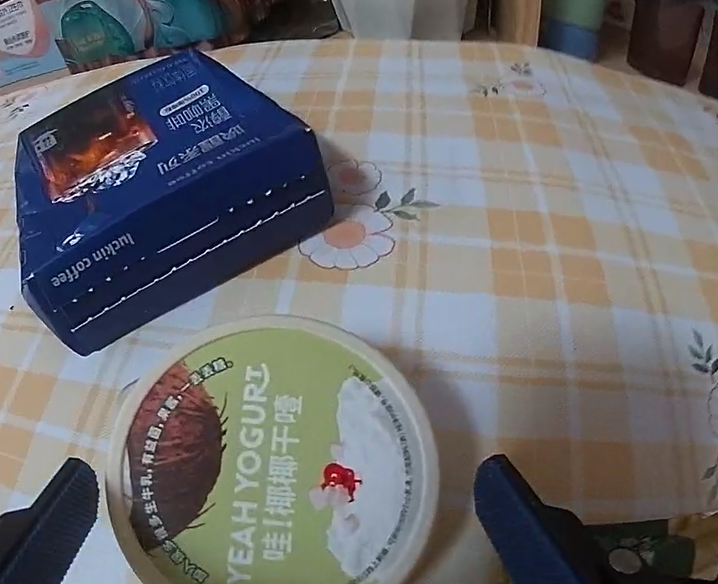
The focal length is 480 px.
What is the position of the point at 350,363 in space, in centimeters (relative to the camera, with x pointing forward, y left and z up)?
(11.7, 0.2, -1.7)

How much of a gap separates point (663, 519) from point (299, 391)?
0.12 metres

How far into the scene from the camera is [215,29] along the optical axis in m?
0.35

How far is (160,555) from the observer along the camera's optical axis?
0.09 m

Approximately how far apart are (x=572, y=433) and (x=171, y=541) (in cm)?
12.3

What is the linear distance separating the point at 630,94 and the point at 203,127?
11.45 inches

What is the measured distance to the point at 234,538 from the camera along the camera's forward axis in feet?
0.31

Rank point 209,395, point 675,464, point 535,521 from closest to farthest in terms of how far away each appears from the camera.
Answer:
1. point 535,521
2. point 209,395
3. point 675,464

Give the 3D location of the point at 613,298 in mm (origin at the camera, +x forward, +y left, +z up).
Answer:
(173, -103, -1)

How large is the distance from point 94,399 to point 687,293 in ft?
0.81

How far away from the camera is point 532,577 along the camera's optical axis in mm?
77

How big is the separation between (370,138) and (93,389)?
178 millimetres

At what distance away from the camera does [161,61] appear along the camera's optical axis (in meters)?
0.24

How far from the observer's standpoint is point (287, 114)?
0.714 ft

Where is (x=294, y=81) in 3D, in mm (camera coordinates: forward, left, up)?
(288, 38, 138)

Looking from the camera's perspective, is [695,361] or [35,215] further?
[35,215]

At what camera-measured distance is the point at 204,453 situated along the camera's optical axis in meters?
0.10

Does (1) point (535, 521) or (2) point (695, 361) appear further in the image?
(2) point (695, 361)

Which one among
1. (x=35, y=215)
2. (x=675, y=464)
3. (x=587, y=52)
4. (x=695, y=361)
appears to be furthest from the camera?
(x=587, y=52)

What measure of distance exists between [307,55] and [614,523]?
330 mm

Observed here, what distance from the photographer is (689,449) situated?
132 mm

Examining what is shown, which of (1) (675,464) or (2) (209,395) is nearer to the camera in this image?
(2) (209,395)

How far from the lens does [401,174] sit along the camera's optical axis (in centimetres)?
22.0
